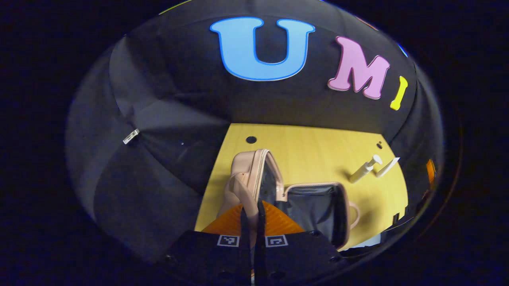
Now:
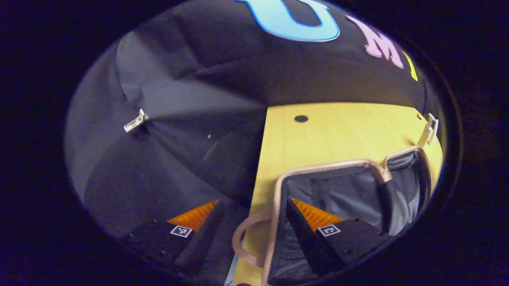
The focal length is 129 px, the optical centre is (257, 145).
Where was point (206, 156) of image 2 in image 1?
[179, 158]
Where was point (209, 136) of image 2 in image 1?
[182, 143]
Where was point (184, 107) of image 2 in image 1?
[166, 122]
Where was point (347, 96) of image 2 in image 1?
[299, 122]
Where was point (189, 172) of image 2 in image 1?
[167, 170]
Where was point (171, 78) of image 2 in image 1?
[155, 97]
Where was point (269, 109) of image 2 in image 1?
[231, 125]
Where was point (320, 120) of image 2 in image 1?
[265, 143]
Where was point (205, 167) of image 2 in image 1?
[178, 166]
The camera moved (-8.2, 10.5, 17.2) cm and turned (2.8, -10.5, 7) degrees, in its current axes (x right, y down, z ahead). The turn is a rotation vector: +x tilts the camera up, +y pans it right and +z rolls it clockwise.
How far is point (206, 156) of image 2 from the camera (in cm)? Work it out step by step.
Same point in image 1: (179, 158)
Lens distortion: too large to triangulate
Depth by eye ≈ 48.5 cm
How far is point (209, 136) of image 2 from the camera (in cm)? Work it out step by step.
Same point in image 1: (182, 143)
Lens distortion: too large to triangulate
Depth by eye ≈ 50.3 cm
